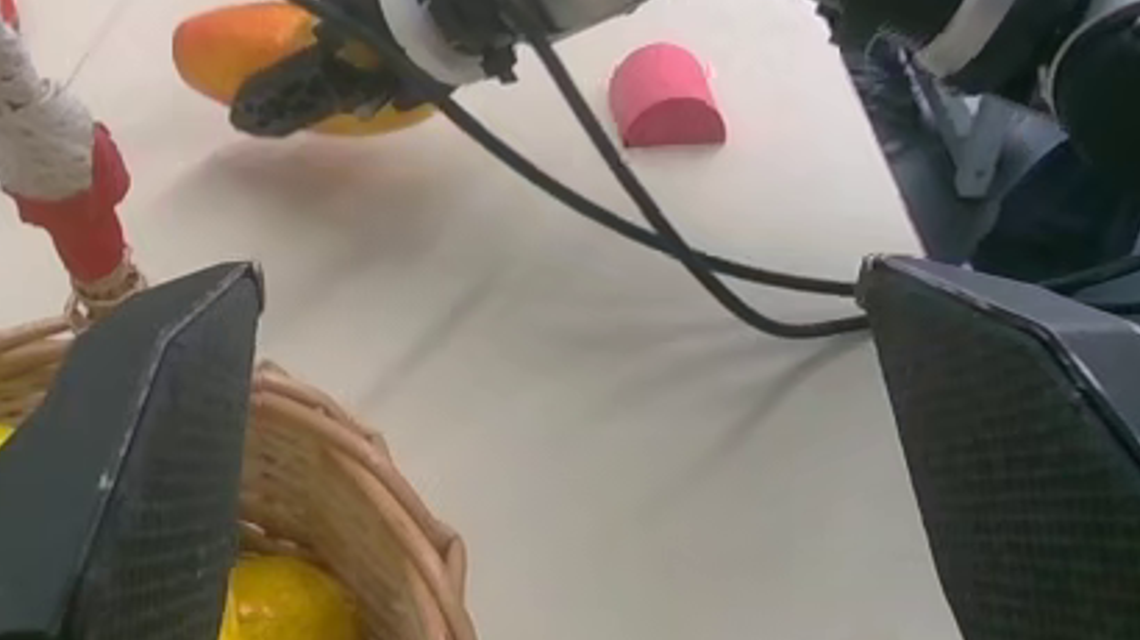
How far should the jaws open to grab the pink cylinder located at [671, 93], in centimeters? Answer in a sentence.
Edge to edge, the pink cylinder located at [671, 93] spans 4.6 cm.
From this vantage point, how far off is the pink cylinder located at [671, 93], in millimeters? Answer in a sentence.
The z-distance from the camera to the pink cylinder located at [671, 93] is 488 mm.
